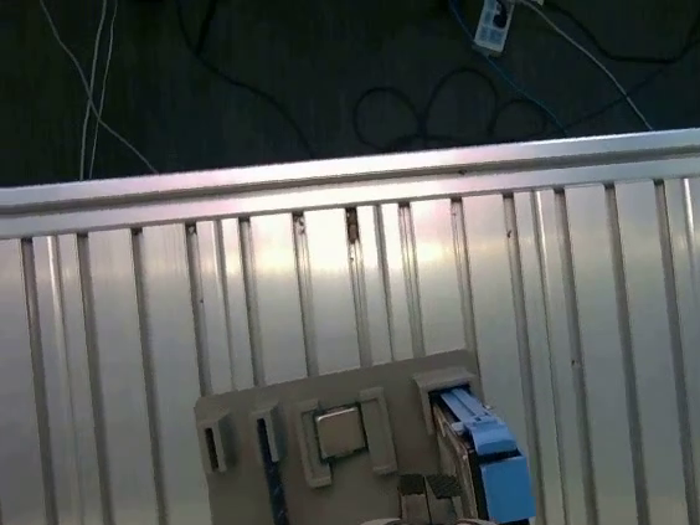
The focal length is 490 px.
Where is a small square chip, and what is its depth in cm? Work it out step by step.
Pixel: (338, 432)
Opposite edges: (336, 410), (344, 456)
Apparent size = sqrt((344 - 336)^2 + (456 - 410)^2) = 47 px
Real size: about 3.4 cm
Depth = focal length * real size / apparent size = 490 * 3.4 / 47 = 35.4 cm
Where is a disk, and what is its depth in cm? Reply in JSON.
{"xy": [478, 463], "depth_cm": 21.1}
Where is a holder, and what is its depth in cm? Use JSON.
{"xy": [250, 498], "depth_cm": 35.4}
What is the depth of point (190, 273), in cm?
36.6
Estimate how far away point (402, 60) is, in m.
1.216
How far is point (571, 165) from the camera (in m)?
0.380
